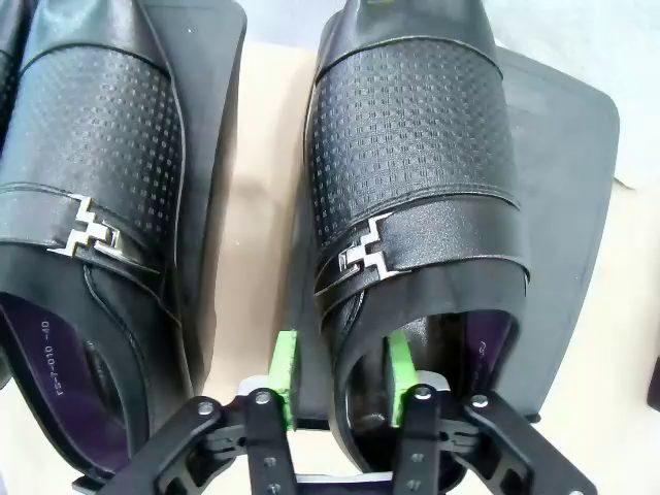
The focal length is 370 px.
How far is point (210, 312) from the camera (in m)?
0.245
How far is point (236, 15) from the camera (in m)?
0.163
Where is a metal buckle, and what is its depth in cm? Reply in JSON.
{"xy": [101, 232], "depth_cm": 11.6}
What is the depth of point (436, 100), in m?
0.141
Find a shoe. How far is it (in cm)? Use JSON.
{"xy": [414, 174], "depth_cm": 13.3}
